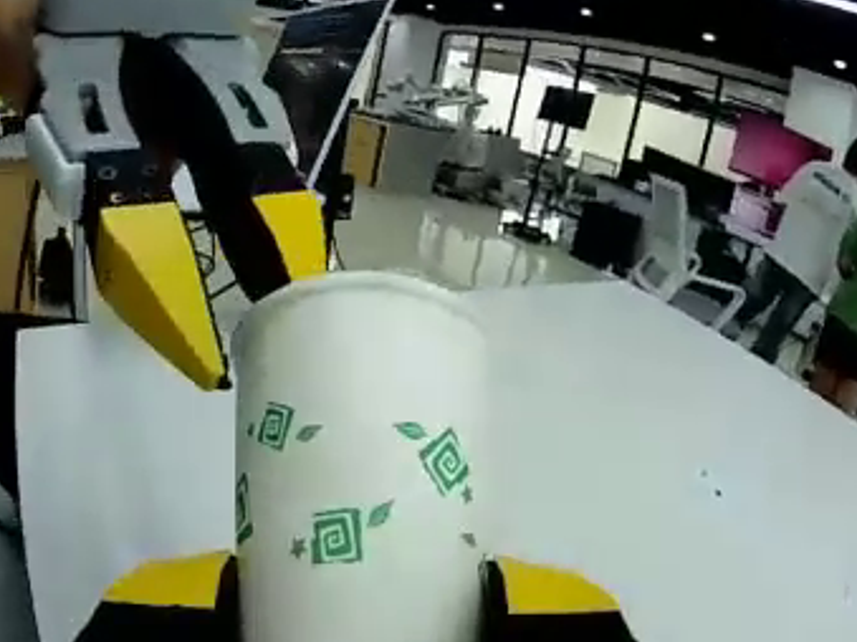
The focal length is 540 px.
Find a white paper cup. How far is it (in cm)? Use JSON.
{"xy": [357, 473], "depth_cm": 9.5}
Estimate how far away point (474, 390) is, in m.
0.116
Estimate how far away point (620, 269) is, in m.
3.881
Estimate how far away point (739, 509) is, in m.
0.432
